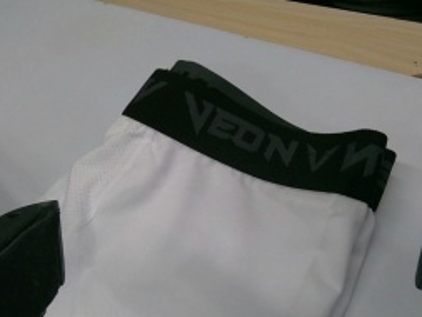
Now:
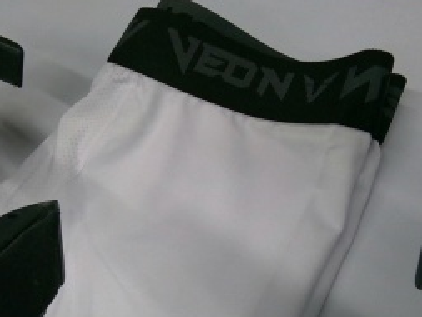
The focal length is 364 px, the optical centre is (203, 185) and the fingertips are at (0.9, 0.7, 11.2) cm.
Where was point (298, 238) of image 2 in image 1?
[301, 296]
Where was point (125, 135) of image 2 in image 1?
[139, 187]
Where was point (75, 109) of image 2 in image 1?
[89, 157]
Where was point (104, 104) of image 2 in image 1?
[118, 155]
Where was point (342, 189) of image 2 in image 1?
[342, 253]
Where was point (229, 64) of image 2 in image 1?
[239, 129]
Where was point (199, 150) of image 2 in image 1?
[208, 206]
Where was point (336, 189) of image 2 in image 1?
[336, 253]
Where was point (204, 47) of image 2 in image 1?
[217, 112]
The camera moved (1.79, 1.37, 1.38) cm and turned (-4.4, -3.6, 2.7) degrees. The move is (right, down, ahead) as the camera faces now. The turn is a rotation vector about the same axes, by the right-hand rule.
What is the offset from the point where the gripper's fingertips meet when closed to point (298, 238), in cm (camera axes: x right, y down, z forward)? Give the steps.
Same point in image 1: (301, 296)
Lens distortion: small
Corrected for the turn = (301, 296) rotated by (4.4, 3.6, -2.7) degrees = (328, 263)
Disparity in x = 328 - 298 = 30 px
Pixels from centre = 328 - 203 = 125 px
Depth = (focal length * move right - pixels from centre * move ahead) / disparity = (364 * 1.79 - 125 * 1.38) / 30 = (651.56 - 172.5) / 30 = 479.06 / 30 = 16.0 cm
Right of the camera = (x - centre x) * depth / focal length = (298 - 203) * 16.0 / 364 = 4.2 cm
Down from the camera = (y - centre y) * depth / focal length = (238 - 185) * 16.0 / 364 = 2.3 cm
From the fingertips = (right, down, depth) - fingertips = (4.2, 2.3, 16.0) - (0.9, 0.7, 11.2) = (3.3, 1.6, 4.8) cm
Would closing now pinch that exact spot? no
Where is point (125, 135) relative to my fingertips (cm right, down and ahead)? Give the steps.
Same point in image 1: (139, 187)
Lens distortion: small
Corrected for the turn = (139, 187) rotated by (4.4, 3.6, -2.7) degrees = (162, 162)
Disparity in x = 162 - 125 = 37 px
Pixels from centre = 162 - 203 = -41 px
Depth = (focal length * move right - pixels from centre * move ahead) / disparity = (364 * 1.79 - (-41) * 1.38) / 37 = (651.56 - (-56.58)) / 37 = 708.14 / 37 = 19.1 cm
Right of the camera = (x - centre x) * depth / focal length = (125 - 203) * 19.1 / 364 = -4.1 cm
Down from the camera = (y - centre y) * depth / focal length = (135 - 185) * 19.1 / 364 = -2.6 cm
From the fingertips = (right, down, depth) - fingertips = (-4.1, -2.6, 19.1) - (0.9, 0.7, 11.2) = (-5.0, -3.3, 7.9) cm
Would closing now pinch that exact spot? no
